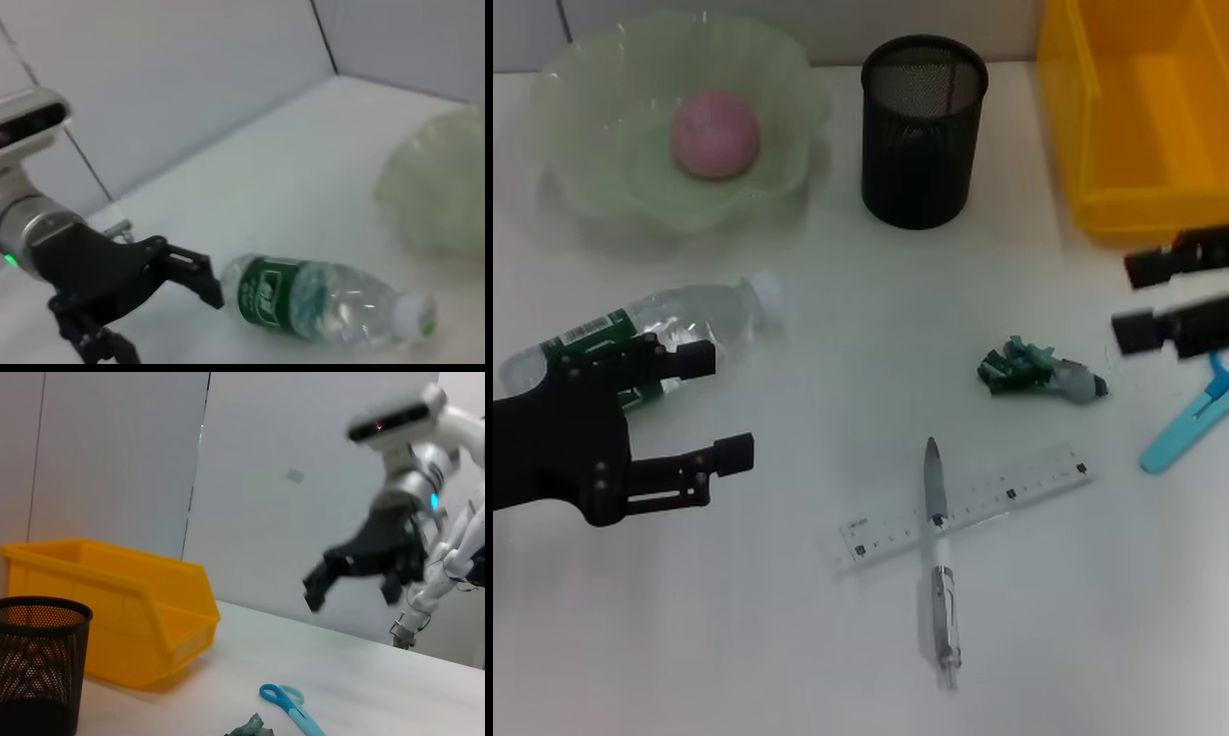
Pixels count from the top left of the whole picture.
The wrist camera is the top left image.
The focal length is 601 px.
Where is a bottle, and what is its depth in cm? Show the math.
Pixel: (321, 300)
Endpoints: (232, 291), (437, 317)
Span in the image = √((437 - 232)² + (317 - 291)²) = 207 px
Real span ≈ 16.0 cm
Depth = focal length · real span / span in the image = 601 · 16.0 / 207 = 46.5 cm
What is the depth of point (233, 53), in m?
0.894
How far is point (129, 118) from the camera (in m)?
0.873
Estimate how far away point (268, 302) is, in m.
0.465
